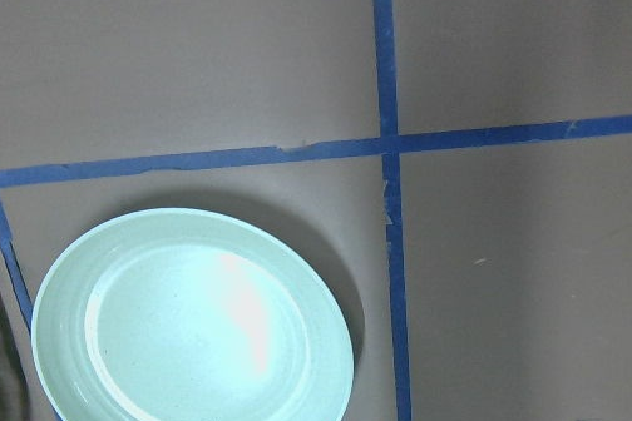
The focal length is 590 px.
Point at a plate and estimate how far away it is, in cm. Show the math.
Pixel: (192, 348)
Opposite edges: (32, 325), (352, 371)
Span in pixels = √((352 - 32)² + (371 - 325)²) = 323 px
Actual span ≈ 19.6 cm
Distance = focal length · actual span / span in pixels = 590 · 19.6 / 323 = 35.8 cm
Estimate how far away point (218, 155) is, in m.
0.331
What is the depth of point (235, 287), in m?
0.357
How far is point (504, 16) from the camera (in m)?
0.299
